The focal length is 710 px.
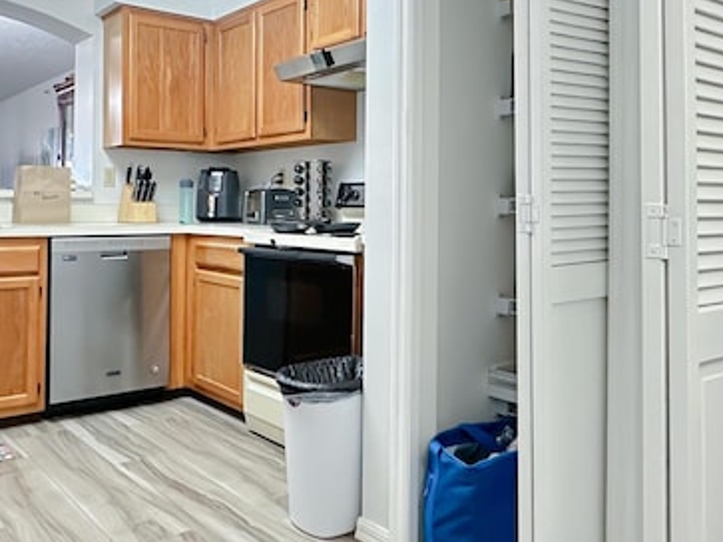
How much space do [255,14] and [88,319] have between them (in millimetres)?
1756

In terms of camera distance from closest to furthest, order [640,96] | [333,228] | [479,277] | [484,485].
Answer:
1. [640,96]
2. [484,485]
3. [479,277]
4. [333,228]

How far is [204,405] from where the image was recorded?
3.52 meters

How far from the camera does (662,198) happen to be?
49.8 inches

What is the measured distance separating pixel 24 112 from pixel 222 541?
262 inches

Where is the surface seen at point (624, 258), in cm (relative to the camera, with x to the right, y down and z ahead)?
(53, -3, 151)

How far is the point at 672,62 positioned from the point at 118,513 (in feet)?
6.58

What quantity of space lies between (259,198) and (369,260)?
6.32 ft

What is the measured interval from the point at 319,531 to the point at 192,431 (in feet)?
3.62

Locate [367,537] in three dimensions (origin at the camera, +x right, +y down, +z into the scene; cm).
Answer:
(1, 76, 216)

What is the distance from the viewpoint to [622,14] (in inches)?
57.9

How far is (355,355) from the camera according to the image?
8.44 feet

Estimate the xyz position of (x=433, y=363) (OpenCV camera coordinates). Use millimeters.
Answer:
(197, 255, 2077)

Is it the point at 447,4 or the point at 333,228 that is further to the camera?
the point at 333,228

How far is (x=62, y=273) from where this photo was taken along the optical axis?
10.4 feet

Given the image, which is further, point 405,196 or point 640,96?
point 405,196

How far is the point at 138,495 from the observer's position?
2.43 metres

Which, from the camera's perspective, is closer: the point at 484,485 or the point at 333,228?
the point at 484,485

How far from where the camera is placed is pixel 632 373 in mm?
1519

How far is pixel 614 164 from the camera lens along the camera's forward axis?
1515 mm

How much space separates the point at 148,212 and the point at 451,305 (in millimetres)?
2345

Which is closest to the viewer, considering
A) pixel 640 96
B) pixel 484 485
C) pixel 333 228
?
pixel 640 96

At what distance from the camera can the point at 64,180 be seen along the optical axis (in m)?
3.53
